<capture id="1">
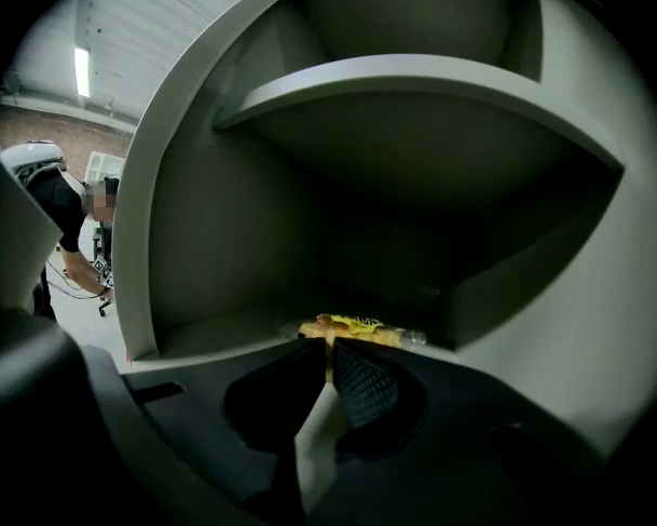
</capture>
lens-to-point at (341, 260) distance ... 42.5 cm
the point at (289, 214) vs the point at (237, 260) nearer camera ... The point at (237, 260)
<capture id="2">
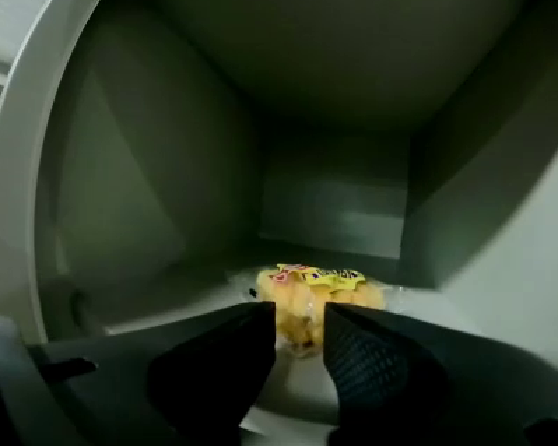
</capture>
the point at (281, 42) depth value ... 15.4 cm
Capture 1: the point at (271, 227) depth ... 20.3 cm
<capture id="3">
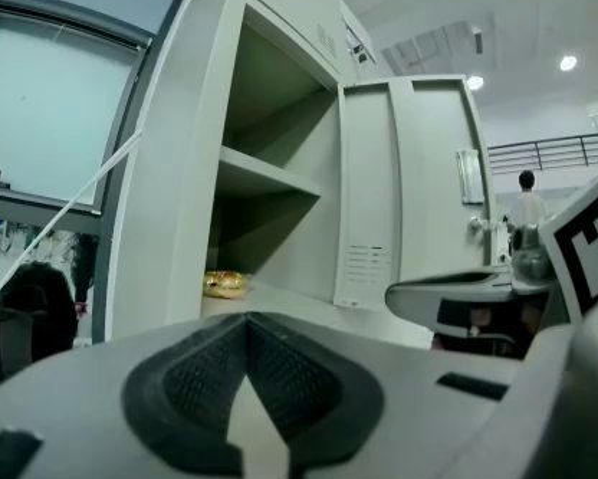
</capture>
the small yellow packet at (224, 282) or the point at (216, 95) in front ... The point at (216, 95)
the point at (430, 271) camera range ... 33.9 cm
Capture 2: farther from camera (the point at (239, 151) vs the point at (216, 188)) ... The point at (239, 151)
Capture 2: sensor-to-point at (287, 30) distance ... 13.5 cm
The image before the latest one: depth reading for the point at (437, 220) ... 22.4 cm
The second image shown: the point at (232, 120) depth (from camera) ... 27.9 cm
